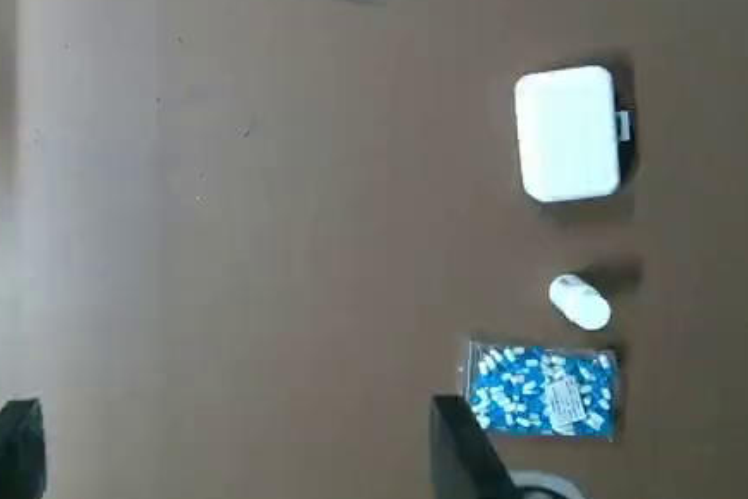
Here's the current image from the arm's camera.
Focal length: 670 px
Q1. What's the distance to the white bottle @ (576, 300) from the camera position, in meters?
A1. 0.554 m

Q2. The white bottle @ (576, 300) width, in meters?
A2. 0.034 m

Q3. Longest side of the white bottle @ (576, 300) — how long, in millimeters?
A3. 57 mm

